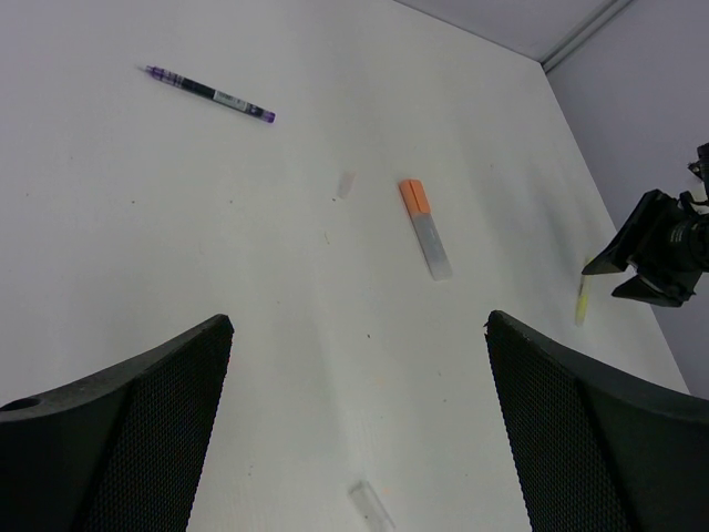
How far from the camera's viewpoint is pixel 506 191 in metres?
0.603

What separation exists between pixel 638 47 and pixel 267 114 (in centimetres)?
73.0

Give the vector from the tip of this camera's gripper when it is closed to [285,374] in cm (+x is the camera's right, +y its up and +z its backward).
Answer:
(-5.7, -6.3, -18.4)

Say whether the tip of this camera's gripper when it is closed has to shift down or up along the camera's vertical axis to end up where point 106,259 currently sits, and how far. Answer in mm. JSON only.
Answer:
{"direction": "up", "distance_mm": 24}

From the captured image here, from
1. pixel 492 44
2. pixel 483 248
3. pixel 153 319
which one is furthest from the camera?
pixel 492 44

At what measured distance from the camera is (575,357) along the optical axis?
0.330 ft

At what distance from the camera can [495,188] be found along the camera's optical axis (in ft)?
1.931

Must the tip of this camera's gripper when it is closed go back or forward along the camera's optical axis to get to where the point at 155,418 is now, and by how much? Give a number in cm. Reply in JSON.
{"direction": "back", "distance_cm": 5.5}

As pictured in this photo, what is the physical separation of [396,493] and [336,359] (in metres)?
0.116

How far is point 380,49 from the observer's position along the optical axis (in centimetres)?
57.3

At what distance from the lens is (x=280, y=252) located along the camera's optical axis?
0.373 metres

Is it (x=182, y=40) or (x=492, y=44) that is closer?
(x=182, y=40)

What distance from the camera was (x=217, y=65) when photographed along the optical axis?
41.4 centimetres

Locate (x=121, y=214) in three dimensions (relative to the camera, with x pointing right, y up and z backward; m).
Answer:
(-0.175, 0.039, -0.314)

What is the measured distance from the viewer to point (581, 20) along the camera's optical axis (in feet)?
2.672

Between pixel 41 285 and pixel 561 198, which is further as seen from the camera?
pixel 561 198

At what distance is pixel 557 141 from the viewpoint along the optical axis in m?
0.757

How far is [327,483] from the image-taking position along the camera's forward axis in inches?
12.51

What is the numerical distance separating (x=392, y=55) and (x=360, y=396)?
1.481 feet

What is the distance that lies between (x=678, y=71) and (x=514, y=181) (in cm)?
38.6

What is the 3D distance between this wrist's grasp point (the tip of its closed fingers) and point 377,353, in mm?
243

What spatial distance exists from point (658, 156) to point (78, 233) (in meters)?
0.860

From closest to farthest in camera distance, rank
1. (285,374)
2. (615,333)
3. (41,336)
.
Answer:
1. (41,336)
2. (285,374)
3. (615,333)

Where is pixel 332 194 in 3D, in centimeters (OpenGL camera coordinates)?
(-2.8, 7.2, -42.9)

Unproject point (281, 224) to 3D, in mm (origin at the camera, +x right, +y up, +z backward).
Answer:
(-70, 38, -384)

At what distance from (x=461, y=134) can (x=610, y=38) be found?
0.466 m

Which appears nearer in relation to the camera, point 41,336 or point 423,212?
point 41,336
